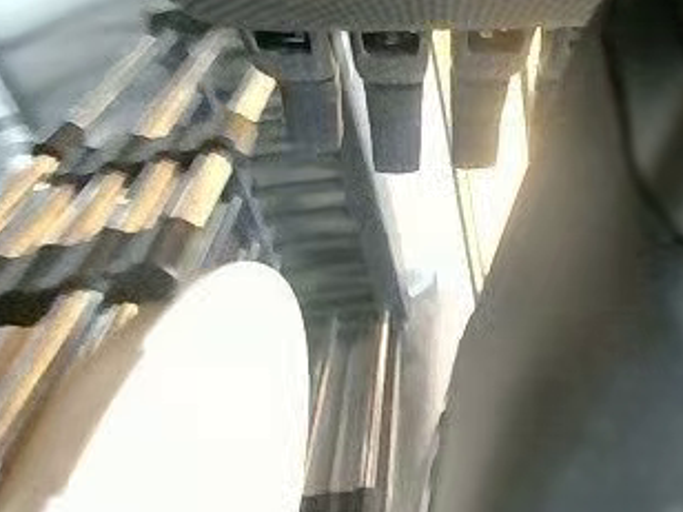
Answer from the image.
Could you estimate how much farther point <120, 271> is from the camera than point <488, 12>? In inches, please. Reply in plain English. That's about 5.3 inches.
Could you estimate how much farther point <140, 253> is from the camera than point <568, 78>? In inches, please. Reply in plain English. That's about 6.1 inches.
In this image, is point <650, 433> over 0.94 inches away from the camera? yes
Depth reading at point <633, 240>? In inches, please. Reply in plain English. It's roughly 2.0 inches from the lens.
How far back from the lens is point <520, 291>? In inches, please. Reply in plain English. It's roughly 2.5 inches from the lens.
